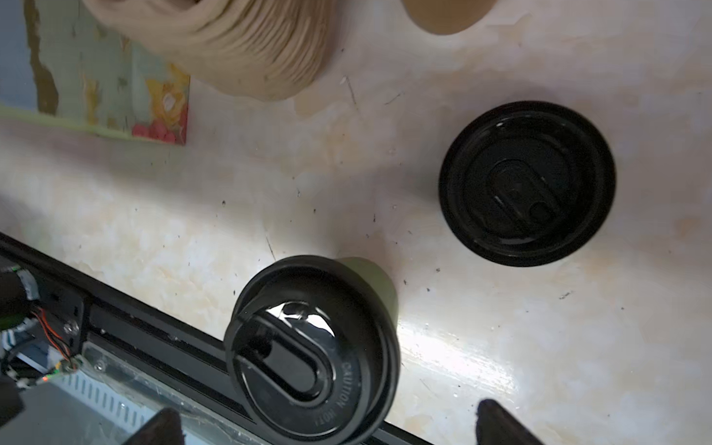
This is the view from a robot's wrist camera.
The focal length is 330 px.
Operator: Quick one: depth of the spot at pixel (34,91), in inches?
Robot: about 7.1 in
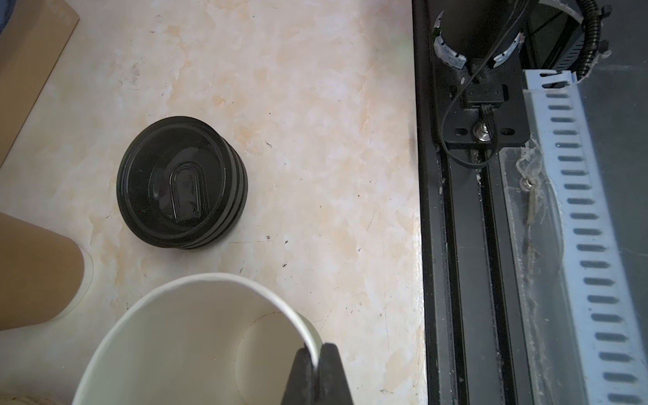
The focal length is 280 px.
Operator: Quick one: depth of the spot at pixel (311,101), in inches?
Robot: about 10.6 in
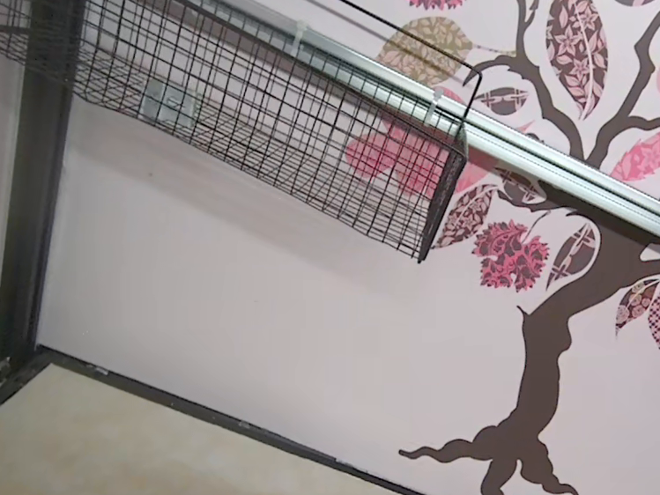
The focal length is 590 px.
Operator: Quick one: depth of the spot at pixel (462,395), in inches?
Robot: about 27.6 in
